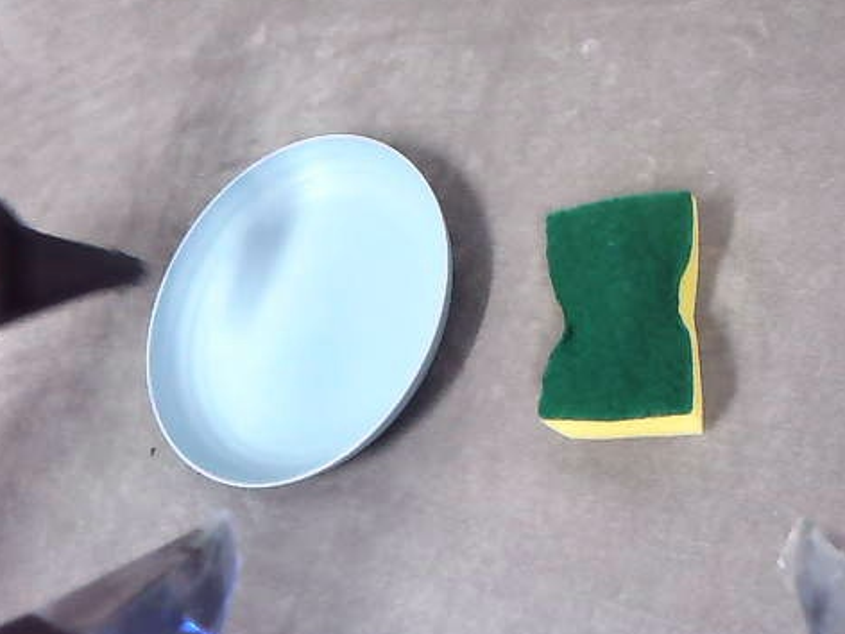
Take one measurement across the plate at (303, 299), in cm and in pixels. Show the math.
True size ≈ 20.4 cm
Edges: (196, 467), (404, 156)
Size in the image = √((404 - 196)² + (467 - 156)²) = 374 px
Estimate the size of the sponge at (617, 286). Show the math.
True size ≈ 10.4 cm
Edges: (615, 199), (621, 435)
Size in the image = √((621 - 615)² + (435 - 199)²) = 236 px
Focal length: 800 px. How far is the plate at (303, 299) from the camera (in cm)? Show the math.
Depth = focal length × true size / size in the image = 800 × 20.4 / 374 = 43.6 cm
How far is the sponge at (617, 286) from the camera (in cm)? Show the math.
Depth = focal length × true size / size in the image = 800 × 10.4 / 236 = 35.3 cm
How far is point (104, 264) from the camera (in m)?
0.428
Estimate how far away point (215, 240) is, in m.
0.496
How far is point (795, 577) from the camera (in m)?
0.125
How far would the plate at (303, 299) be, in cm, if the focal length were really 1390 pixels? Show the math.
Depth = focal length × true size / size in the image = 1390 × 20.4 / 374 = 75.8 cm
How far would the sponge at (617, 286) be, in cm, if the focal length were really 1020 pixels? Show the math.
Depth = focal length × true size / size in the image = 1020 × 10.4 / 236 = 44.9 cm
